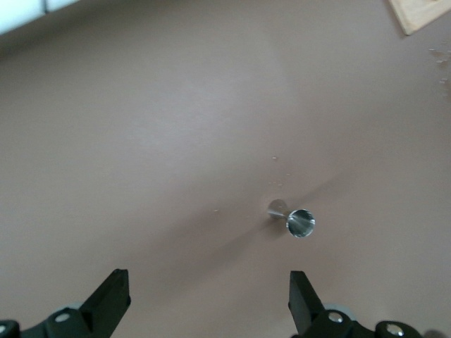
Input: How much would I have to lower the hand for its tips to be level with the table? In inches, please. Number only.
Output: 14.4
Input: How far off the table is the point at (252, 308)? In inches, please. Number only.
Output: 0.0
